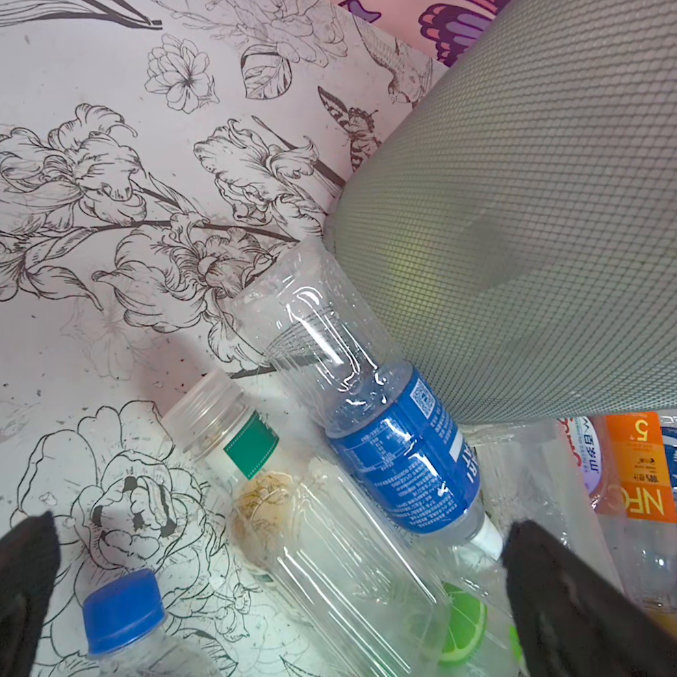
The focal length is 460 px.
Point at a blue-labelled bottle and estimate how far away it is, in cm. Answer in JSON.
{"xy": [384, 425], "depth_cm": 24.8}
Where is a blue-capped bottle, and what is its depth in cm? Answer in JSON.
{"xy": [151, 667], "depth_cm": 21.1}
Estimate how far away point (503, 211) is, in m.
0.212
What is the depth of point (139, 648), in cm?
21.1
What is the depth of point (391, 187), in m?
0.286
